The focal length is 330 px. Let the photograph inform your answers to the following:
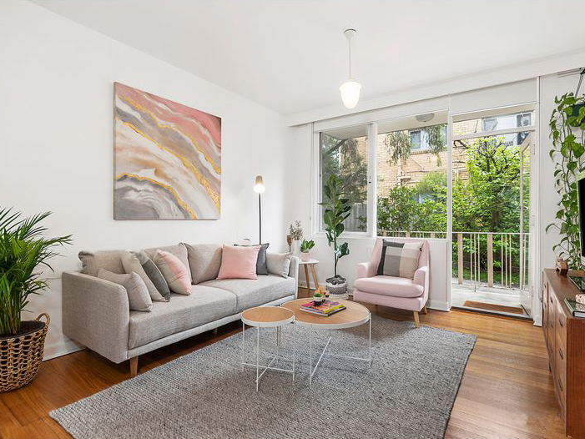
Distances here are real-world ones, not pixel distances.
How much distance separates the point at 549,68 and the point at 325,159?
2891 mm

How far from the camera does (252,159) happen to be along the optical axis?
469 centimetres

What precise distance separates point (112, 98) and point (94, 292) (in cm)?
180

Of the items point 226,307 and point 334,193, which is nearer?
point 226,307

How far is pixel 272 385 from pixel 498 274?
5.03 metres

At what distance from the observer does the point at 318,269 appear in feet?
17.0

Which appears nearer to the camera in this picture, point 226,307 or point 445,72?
point 226,307

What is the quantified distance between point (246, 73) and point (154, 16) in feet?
4.07

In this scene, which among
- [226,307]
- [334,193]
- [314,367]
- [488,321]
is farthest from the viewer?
[334,193]

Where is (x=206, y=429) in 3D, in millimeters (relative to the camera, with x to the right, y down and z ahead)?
(-457, 1117, 1744)

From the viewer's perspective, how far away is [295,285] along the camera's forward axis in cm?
389

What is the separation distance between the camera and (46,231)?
261 cm

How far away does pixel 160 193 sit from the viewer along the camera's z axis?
3.42m

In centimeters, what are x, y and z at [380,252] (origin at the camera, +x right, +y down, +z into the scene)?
(109, 41, 409)

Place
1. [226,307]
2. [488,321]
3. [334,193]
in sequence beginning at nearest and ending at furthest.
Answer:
1. [226,307]
2. [488,321]
3. [334,193]

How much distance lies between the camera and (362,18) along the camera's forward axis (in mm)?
2702

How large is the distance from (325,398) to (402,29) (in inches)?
118

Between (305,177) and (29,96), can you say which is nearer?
(29,96)

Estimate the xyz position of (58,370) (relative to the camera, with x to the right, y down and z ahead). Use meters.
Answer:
(-1.72, 1.11, 2.41)

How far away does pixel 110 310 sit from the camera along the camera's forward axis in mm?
2266

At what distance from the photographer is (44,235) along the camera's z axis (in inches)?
102

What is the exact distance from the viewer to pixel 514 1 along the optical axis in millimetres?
2496

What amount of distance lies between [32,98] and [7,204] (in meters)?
0.84
